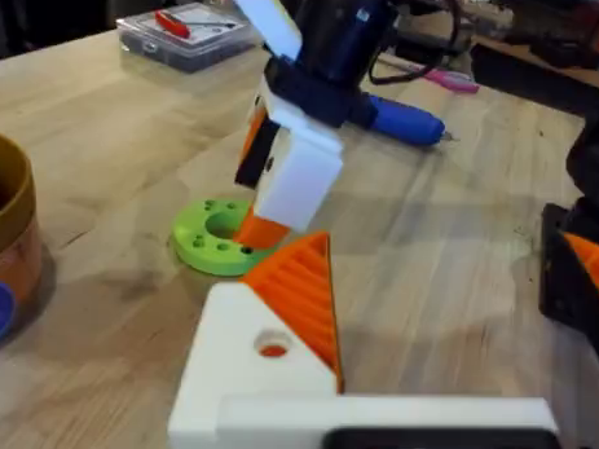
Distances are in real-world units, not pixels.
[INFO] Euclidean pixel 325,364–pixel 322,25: 8.7 inches
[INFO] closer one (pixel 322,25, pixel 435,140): pixel 322,25
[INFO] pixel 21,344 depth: 12.3 inches
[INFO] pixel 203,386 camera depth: 3.8 inches
